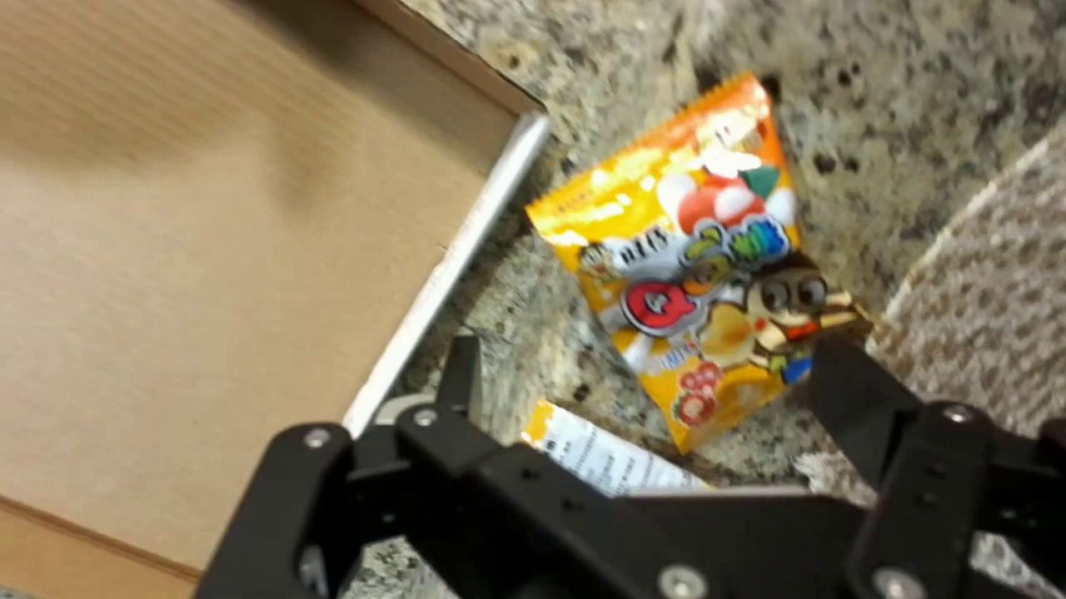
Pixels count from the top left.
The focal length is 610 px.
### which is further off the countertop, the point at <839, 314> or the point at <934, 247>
The point at <839, 314>.

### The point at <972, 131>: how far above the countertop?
0.000 metres.

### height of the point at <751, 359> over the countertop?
0.016 metres.

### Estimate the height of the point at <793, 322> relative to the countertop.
0.017 metres.

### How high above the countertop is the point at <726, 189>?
0.019 metres.

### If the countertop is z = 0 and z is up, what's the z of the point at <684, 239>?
0.019 metres.

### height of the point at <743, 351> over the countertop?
0.016 metres.

